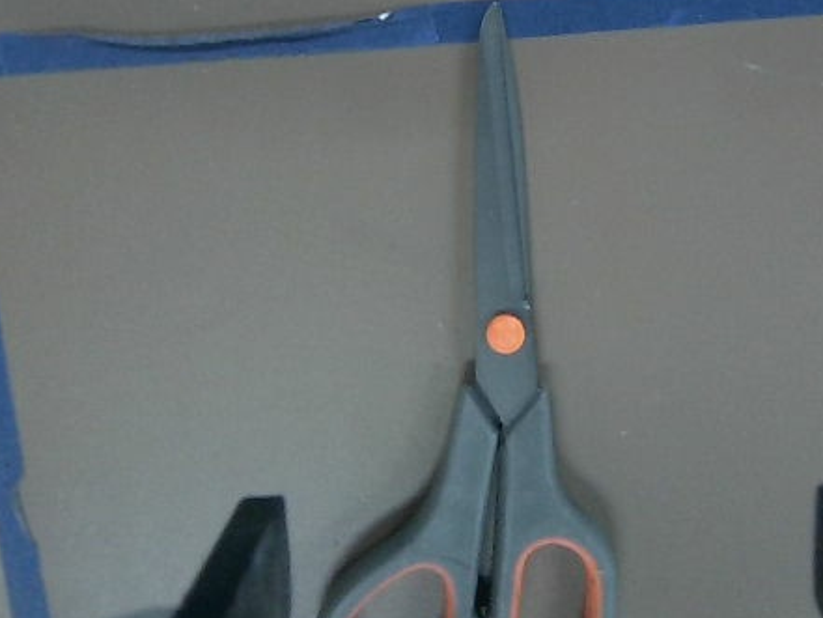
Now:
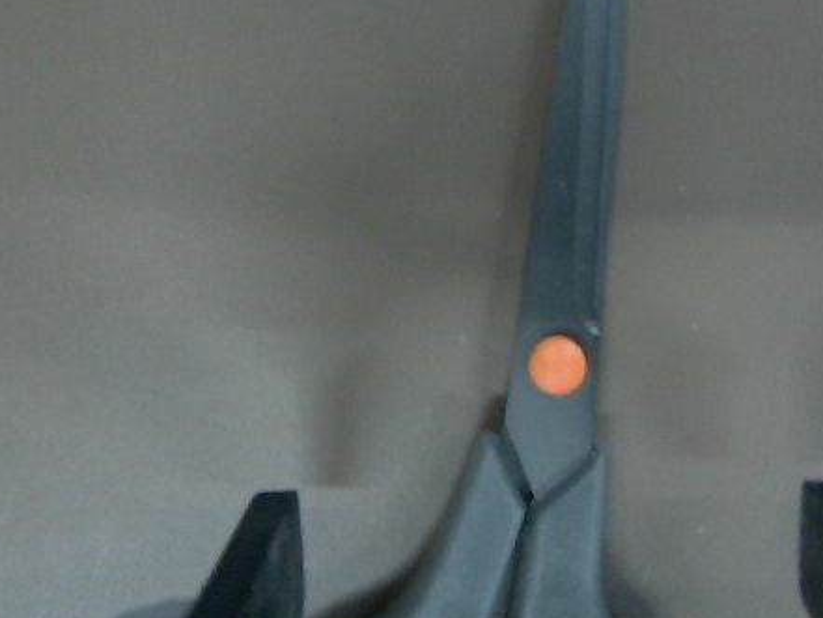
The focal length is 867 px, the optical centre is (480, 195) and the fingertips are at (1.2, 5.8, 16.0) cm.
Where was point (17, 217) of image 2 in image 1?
[127, 286]
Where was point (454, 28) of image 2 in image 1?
[403, 118]
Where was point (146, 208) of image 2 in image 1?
[212, 267]
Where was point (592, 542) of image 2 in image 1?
[547, 449]
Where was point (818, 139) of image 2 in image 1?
[662, 153]
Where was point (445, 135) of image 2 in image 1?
[406, 190]
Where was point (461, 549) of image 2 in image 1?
[458, 466]
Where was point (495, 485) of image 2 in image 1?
[475, 420]
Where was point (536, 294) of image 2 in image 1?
[484, 288]
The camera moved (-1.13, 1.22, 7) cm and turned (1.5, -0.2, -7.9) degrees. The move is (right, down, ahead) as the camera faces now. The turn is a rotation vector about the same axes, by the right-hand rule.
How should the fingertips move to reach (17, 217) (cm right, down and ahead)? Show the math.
In image 1: (127, 286)
Lens distortion: small
With the camera's turn undone = (127, 286) rotated by (-1.5, 0.2, 7.9) degrees = (119, 259)
Shift in x = 119 - 17 = 102 px
Pixels from centre = 119 - 480 = -361 px
Depth = (focal length * move right - pixels from centre * move ahead) / shift = (867 * (-1.13) - (-361) * 7) / 102 = (-979.71 - (-2527)) / 102 = 1547.29 / 102 = 15.2 cm
Right of the camera = (x - centre x) * depth / focal length = (17 - 480) * 15.2 / 867 = -8.1 cm
Down from the camera = (y - centre y) * depth / focal length = (217 - 195) * 15.2 / 867 = 0.4 cm
From the fingertips = (right, down, depth) - fingertips = (-8.1, 0.4, 15.2) - (1.2, 5.8, 16.0) = (-9.3, -5.4, -0.8) cm
Between the fingers? no
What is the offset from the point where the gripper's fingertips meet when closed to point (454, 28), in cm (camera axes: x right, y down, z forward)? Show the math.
In image 1: (403, 118)
Lens distortion: small
With the camera's turn undone = (403, 118) rotated by (-1.5, 0.2, 7.9) degrees = (416, 131)
Shift in y = 131 - 28 = 103 px
Pixels from centre = 131 - 195 = -64 px
Depth = (focal length * move down - pixels from centre * move ahead) / shift = (867 * 1.22 - (-64) * 7) / 103 = (1057.74 - (-448)) / 103 = 1505.74 / 103 = 14.6 cm
Right of the camera = (x - centre x) * depth / focal length = (454 - 480) * 14.6 / 867 = -0.4 cm
Down from the camera = (y - centre y) * depth / focal length = (28 - 195) * 14.6 / 867 = -2.8 cm
From the fingertips = (right, down, depth) - fingertips = (-0.4, -2.8, 14.6) - (1.2, 5.8, 16.0) = (-1.6, -8.6, -1.4) cm
Between the fingers? no
